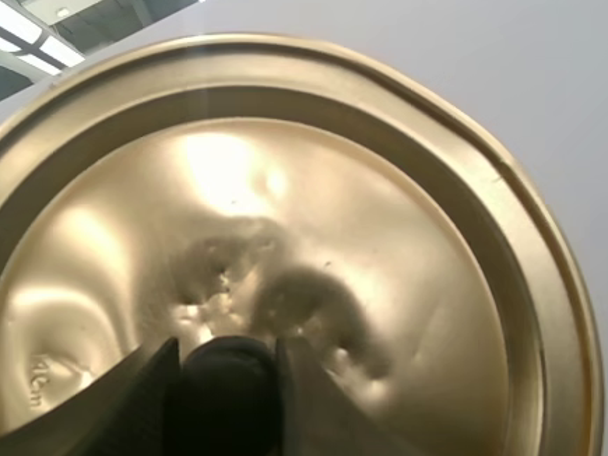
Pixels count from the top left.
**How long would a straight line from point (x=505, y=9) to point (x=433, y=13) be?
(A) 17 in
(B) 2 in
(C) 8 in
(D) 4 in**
(B)

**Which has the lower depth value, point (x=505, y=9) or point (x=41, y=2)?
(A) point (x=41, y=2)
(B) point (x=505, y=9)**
(B)

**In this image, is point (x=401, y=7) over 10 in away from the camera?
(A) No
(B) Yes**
(B)

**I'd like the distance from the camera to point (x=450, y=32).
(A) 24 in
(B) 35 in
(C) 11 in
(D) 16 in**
(D)

